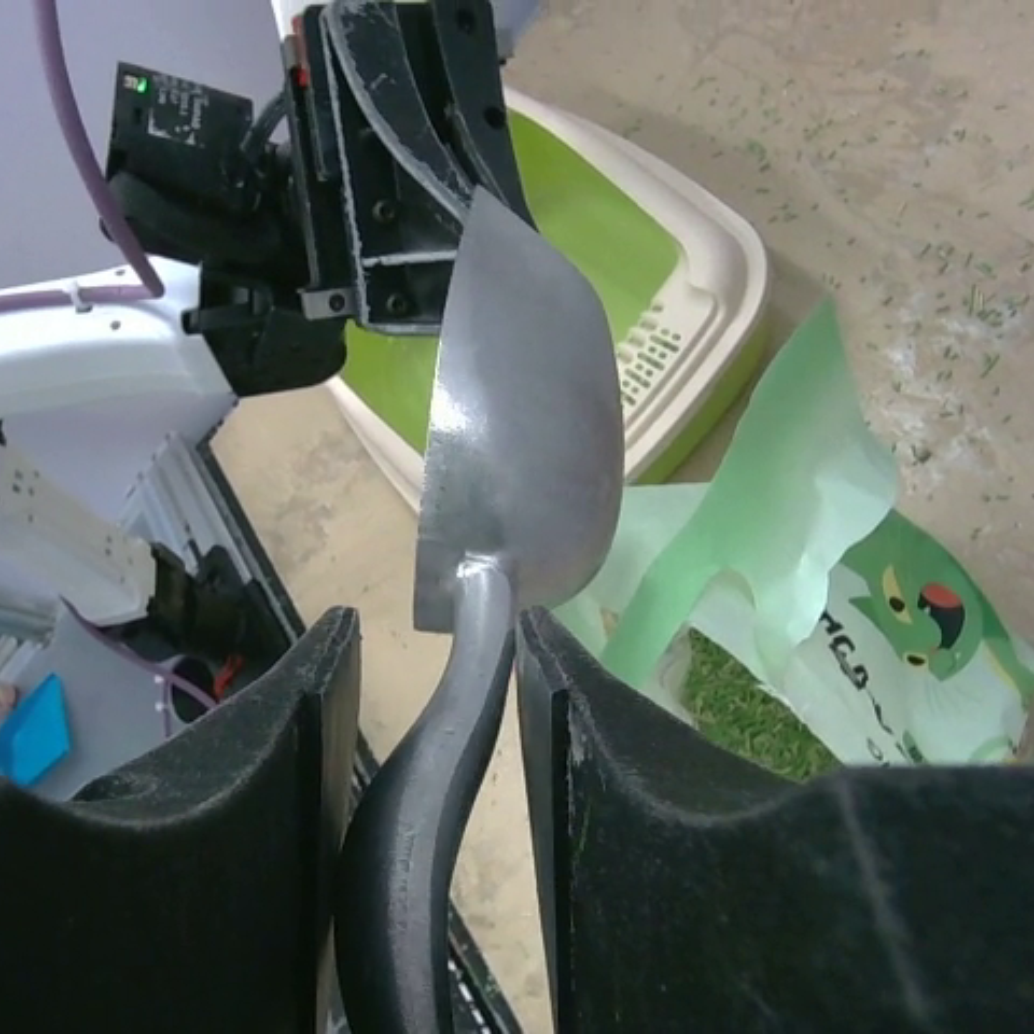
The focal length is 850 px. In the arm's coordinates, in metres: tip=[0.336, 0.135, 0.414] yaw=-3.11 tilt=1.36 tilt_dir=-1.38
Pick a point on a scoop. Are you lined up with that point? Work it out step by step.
Scoop: at (524, 446)
Where the gripper would land if lowered vertically: (904, 802)
Error right in the image ≈ -0.002 m
Error up in the image ≈ 0.051 m
Image right, in the arm's axes = (cos(yaw), sin(yaw)) = (cos(-3.11), sin(-3.11)) = (-1.000, -0.032)
Image up, in the arm's axes = (-sin(yaw), cos(yaw)) = (0.032, -1.000)
Move = error right * image right + error up * image up = -0.002 * (-1.000, -0.032) + 0.051 * (0.032, -1.000) = (0.004, -0.051) m
Target = tip + move = (0.336, 0.135) + (0.004, -0.051) = (0.340, 0.084) m
Length of the move = sqrt(0.004^2 + (-0.051)^2) = 0.051 m
Lined up (within 0.02 m)? 0.051 >= 0.02, so no
